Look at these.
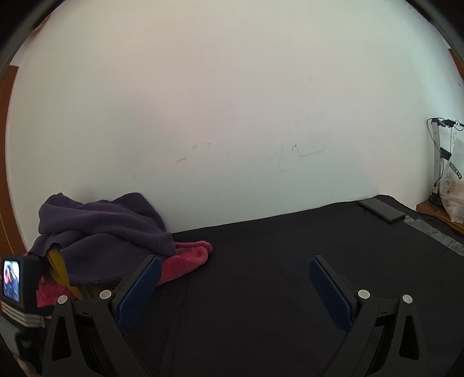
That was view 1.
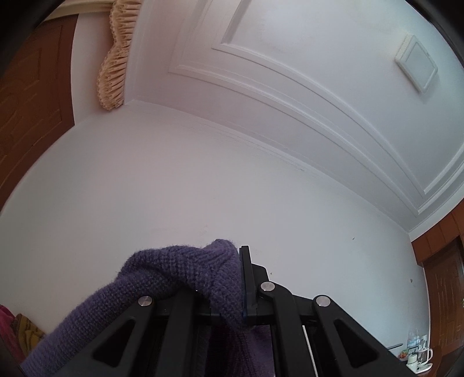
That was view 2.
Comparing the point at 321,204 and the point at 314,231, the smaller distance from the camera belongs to the point at 314,231.
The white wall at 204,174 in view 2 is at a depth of 114.4 cm.
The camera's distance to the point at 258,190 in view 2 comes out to 122.9 cm.
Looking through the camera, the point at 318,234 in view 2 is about 118.7 cm away.
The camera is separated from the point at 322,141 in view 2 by 157.5 cm.
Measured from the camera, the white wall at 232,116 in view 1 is 42.1 cm away.
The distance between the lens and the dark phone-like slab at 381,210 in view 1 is 37.7 cm.
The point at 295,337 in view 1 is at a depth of 16.4 cm.
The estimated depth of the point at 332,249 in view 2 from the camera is 114.0 cm.
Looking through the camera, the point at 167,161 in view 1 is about 44.8 cm away.
